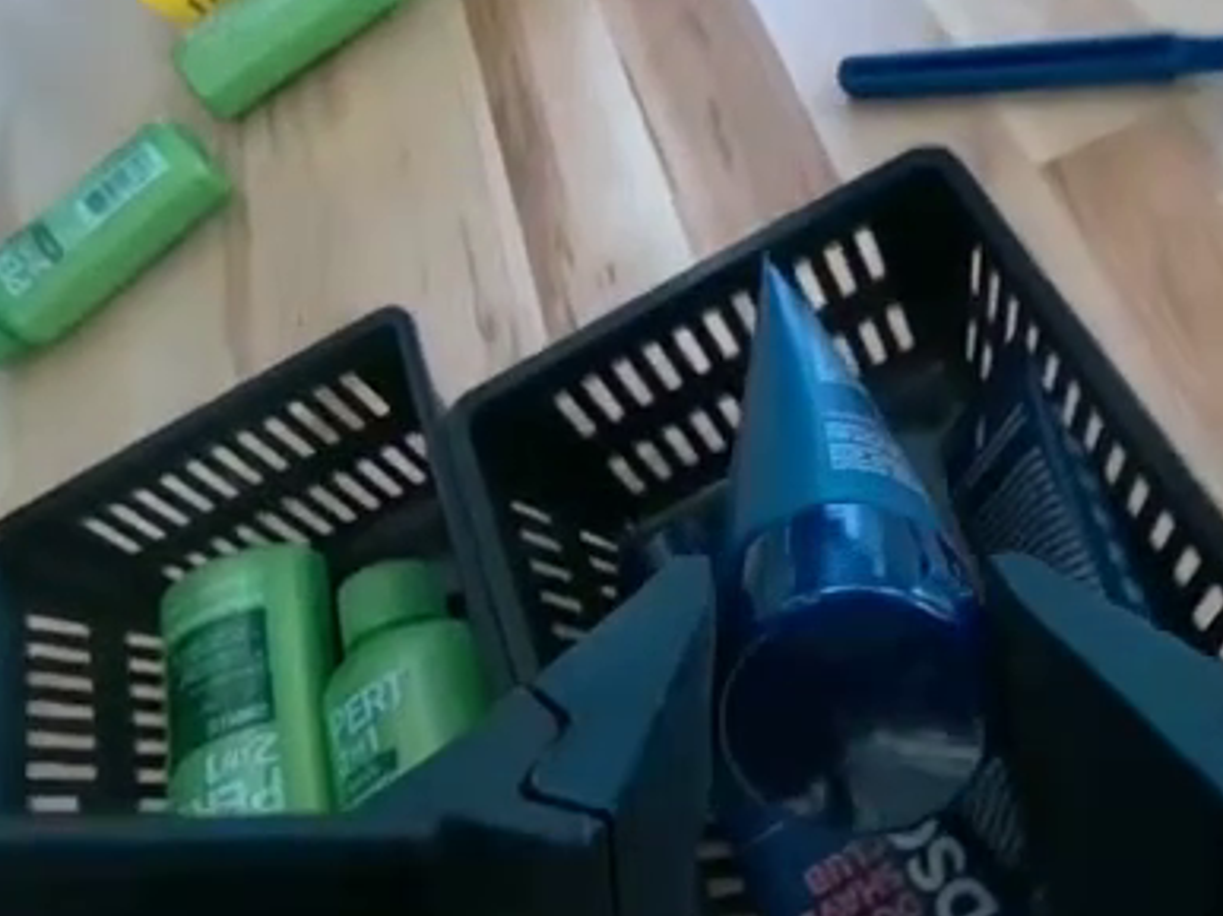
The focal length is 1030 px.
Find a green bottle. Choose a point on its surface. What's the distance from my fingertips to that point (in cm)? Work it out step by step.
Where the fingertips would meet: at (865, 588), depth ≈ 10.9 cm
Green bottle: at (87, 245), depth ≈ 31.5 cm
Ahead = object depth - fingertip depth = 31.5 - 10.9 = 20.6 cm
Right of the fingertips ≈ -22.1 cm
Down from the fingertips ≈ -7.1 cm
Distance = sqrt(ahead^2 + right^2 + down^2) = sqrt(20.6^2 + (-22.1)^2 + (-7.1)^2) = 31.0 cm
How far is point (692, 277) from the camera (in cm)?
20.1
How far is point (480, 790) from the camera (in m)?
0.059
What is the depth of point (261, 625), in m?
0.226
